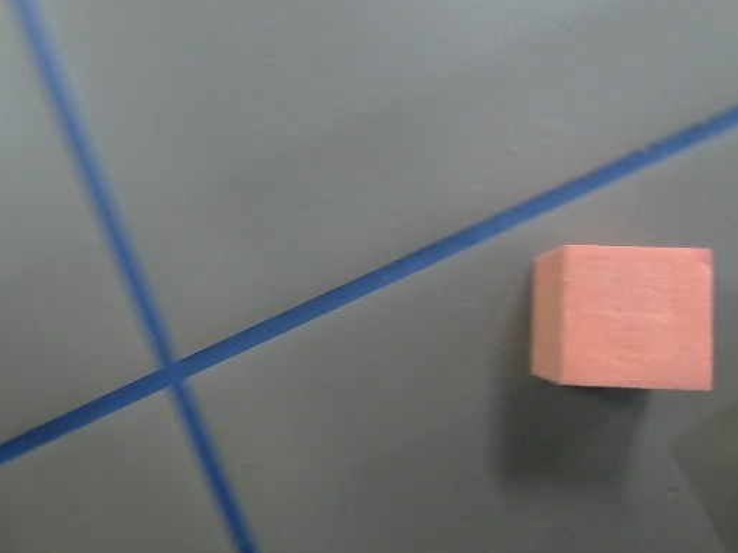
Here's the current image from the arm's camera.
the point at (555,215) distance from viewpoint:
35.0 cm
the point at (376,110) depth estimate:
35.3 cm
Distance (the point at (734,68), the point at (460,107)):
14.3 cm
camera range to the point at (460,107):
35.3 cm
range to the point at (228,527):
34.1 cm
